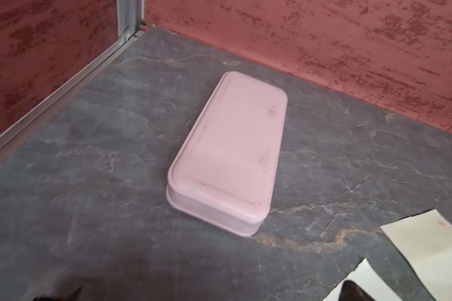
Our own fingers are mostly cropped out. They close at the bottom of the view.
The pink case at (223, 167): how far in front of the fingers, along the direction the hand points? Tell me briefly.
Approx. 0.128 m.
lateral offset of the pink case from the gripper fingers? Tell me briefly.
Something like 0.006 m to the right.
